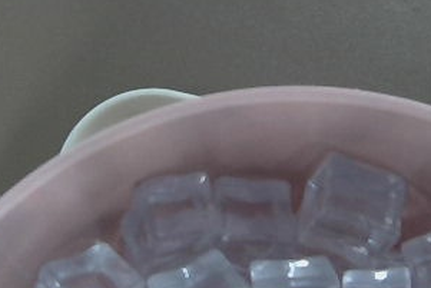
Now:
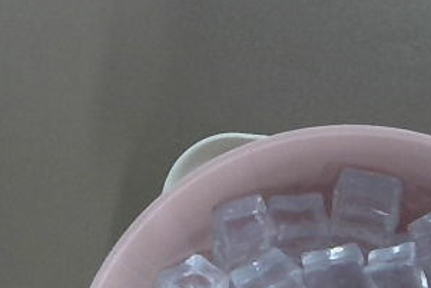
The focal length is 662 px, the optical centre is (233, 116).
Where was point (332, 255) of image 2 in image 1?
[293, 271]
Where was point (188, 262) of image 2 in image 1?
[89, 253]
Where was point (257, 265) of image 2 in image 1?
[187, 272]
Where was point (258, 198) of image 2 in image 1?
[201, 177]
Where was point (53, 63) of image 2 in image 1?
out of view
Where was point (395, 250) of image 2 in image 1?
[382, 275]
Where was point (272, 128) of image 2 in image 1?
[227, 85]
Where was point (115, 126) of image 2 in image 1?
[17, 53]
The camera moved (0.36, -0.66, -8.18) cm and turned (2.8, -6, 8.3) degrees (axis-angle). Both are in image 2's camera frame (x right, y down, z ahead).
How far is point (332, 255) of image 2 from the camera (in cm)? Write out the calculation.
Same point in image 1: (293, 271)
Lens distortion: small
Corrected for the turn = (293, 271) rotated by (-2.8, 6, -8.3) degrees = (390, 293)
Disparity in x = 390 - 332 = 58 px
Pixels from centre = 390 - 233 = 157 px
Depth = (focal length · move right - pixels from centre · move ahead) / disparity = (662 · 0.36 - 157 · (-8.18)) / 58 = (238.32 - (-1284.26)) / 58 = 1522.58 / 58 = 26.3 cm
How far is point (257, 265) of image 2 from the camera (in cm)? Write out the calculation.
Same point in image 1: (187, 272)
Lens distortion: small
Corrected for the turn = (187, 272) rotated by (-2.8, 6, -8.3) degrees = (282, 307)
Disparity in y = 307 - 265 = 42 px
Pixels from centre = 307 - 116 = 191 px
Depth = (focal length · move down - pixels from centre · move ahead) / disparity = (662 · (-0.66) - 191 · (-8.18)) / 42 = (-436.92 - (-1562.38)) / 42 = 1125.46 / 42 = 26.8 cm
